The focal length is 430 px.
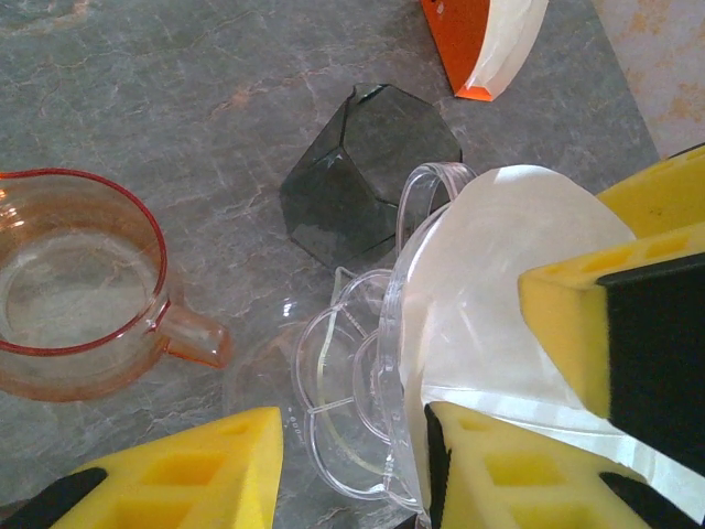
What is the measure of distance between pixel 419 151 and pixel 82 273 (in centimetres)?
20.3

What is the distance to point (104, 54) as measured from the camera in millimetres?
283

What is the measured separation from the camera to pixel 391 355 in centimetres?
9.7

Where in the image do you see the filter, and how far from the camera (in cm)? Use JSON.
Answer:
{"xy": [497, 287], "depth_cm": 14.0}

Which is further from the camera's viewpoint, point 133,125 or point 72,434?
point 133,125

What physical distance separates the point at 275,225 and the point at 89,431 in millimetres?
162

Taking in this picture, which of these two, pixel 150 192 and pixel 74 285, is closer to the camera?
pixel 74 285

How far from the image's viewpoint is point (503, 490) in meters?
0.06

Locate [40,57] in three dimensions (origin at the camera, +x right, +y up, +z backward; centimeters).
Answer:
(-18.9, 12.8, -26.5)

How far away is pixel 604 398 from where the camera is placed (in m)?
0.10

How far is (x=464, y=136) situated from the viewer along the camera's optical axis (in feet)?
1.36

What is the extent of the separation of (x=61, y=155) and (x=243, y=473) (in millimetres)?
262

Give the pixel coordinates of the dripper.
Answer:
(364,386)

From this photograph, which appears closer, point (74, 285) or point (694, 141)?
point (74, 285)

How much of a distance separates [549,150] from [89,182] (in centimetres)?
44.7

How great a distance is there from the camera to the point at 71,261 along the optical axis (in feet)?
0.79

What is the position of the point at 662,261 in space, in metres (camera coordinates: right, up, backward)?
(0.063, 0.001, -0.085)

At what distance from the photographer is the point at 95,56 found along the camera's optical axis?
28.0cm

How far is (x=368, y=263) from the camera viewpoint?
0.977ft
